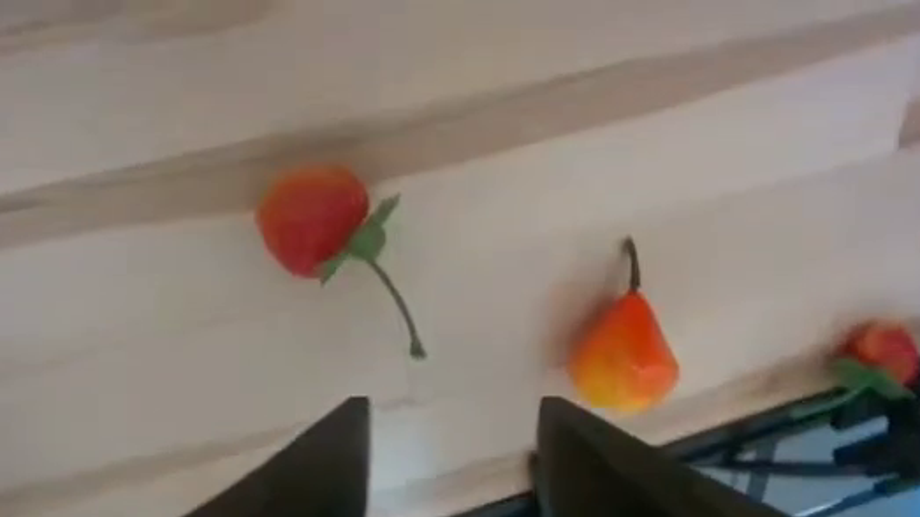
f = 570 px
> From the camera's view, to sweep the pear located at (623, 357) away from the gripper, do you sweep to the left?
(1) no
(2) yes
1
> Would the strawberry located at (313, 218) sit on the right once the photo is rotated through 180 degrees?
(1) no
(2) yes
2
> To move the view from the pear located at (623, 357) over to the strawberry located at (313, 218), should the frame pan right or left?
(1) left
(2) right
1
